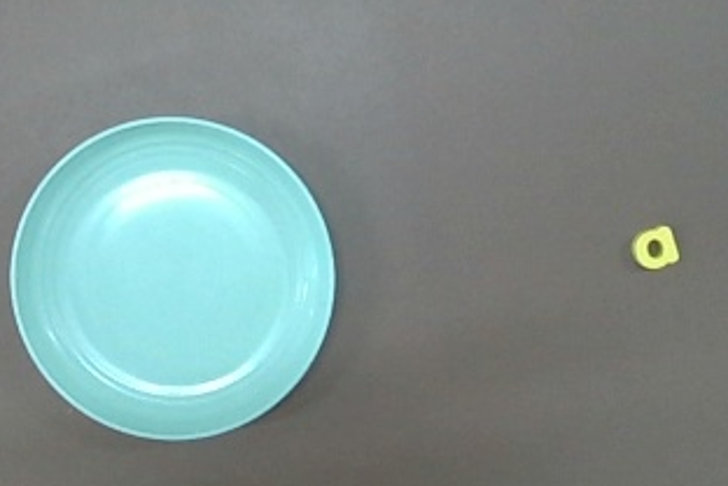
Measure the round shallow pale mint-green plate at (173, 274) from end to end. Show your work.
Actual size ≈ 19.6 cm
Edges: (12, 278), (334, 278)
Apparent size = 334 − 12 = 322 px
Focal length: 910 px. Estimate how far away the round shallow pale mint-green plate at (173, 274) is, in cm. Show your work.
Distance from the camera = focal length × actual size / apparent size = 910 × 19.6 / 322 = 55.4 cm
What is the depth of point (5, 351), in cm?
58.1
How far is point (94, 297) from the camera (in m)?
0.568
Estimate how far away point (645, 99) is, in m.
0.559
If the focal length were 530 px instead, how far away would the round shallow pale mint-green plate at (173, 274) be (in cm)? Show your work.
Distance from the camera = focal length × actual size / apparent size = 530 × 19.6 / 322 = 32.3 cm
